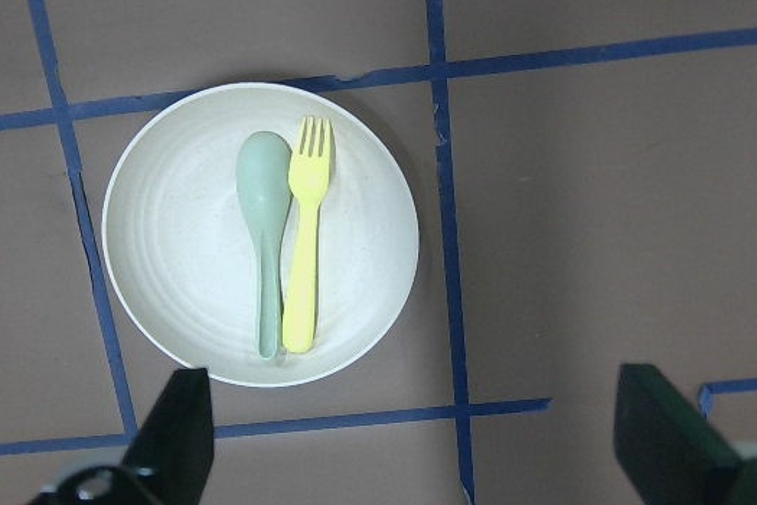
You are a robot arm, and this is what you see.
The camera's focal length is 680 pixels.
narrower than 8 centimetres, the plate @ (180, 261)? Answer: Nope
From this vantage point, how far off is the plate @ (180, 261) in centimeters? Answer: 45.3
